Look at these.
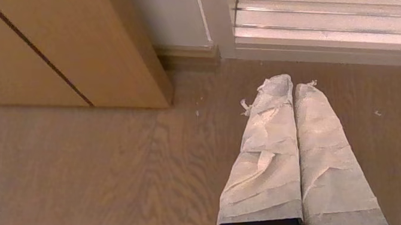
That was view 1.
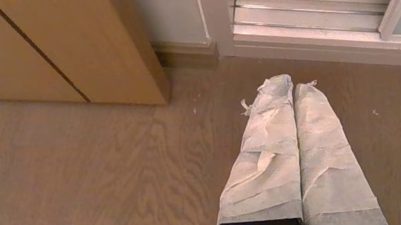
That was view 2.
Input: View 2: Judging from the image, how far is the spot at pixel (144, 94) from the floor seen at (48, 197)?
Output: 0.263 m
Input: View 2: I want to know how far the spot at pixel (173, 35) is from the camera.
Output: 0.756 m
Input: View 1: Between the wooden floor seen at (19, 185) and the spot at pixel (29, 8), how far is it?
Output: 0.411 m
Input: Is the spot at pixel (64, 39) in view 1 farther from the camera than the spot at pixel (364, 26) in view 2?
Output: No
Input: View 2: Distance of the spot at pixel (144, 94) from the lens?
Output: 0.737 m
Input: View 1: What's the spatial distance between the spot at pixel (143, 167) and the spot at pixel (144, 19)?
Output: 0.276 m
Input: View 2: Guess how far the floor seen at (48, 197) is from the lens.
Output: 0.764 m
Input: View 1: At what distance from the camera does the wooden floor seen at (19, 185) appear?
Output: 0.790 m
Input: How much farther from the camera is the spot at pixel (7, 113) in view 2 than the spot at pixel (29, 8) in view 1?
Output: 0.337 m
